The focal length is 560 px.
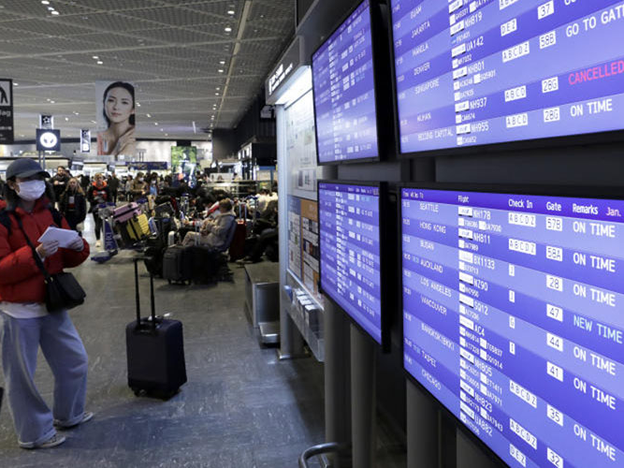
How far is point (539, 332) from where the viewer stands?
100cm

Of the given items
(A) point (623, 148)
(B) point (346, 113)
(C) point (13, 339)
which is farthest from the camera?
(C) point (13, 339)

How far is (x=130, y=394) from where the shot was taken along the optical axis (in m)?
4.49

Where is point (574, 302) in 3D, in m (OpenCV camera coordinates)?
(0.42, 0.11, 0.89)

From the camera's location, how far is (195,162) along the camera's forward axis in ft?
108

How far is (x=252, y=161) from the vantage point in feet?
63.1

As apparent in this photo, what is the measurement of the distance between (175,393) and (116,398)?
1.47 feet

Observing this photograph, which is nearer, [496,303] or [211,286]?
[496,303]

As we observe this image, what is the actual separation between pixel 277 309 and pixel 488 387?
192 inches

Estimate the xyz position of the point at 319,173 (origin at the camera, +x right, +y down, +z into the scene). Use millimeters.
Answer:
(48, -378, 3531)

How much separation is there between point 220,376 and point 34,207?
208 centimetres

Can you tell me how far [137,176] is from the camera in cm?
1635

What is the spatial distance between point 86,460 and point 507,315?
10.5 ft

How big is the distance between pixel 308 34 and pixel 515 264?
7.64 ft

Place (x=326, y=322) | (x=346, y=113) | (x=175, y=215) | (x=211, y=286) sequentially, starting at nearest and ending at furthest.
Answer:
(x=346, y=113)
(x=326, y=322)
(x=211, y=286)
(x=175, y=215)

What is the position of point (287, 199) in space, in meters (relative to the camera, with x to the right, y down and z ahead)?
(-0.21, -0.30, 4.87)

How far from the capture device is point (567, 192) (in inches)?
34.9

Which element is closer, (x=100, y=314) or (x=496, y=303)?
(x=496, y=303)

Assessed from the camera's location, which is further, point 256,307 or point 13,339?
point 256,307

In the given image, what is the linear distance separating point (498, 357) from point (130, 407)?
12.2 feet

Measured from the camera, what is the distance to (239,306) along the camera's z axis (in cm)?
733

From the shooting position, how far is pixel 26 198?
3.56m

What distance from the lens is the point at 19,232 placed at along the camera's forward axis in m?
3.46
